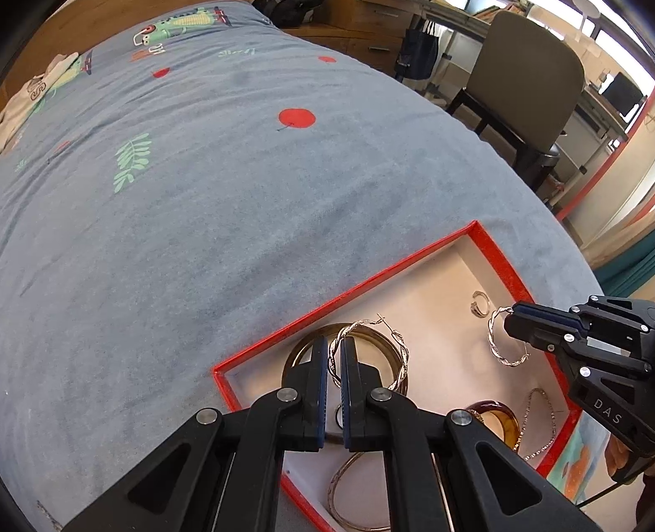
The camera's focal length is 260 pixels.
1. How far apart, point to point, are the spot at [207, 279] and the spot at [123, 251] (centimeters)? Answer in a sentence.
My estimate is 8.5cm.
2. How far apart, point to point, are the spot at [229, 272] and the spot at [461, 192] (centimeters)? Answer in a sentence.
My estimate is 23.6cm.
3. How far apart, point to point, are the spot at [527, 268] and the spot at [318, 95] (centimeters)? Answer in a sentence.
My estimate is 34.3cm.
4. please estimate depth for the spot at [236, 369]
(Unit: centimeters) Tell me briefly.
13.4cm, roughly.
5. Say the depth of the spot at [207, 279]. (Unit: centimeters) Tell me briefly.
Estimated at 16.2cm.
6. What is the depth value of the spot at [318, 95] (centimeters)? Tell me briefly.
Around 31.1cm.
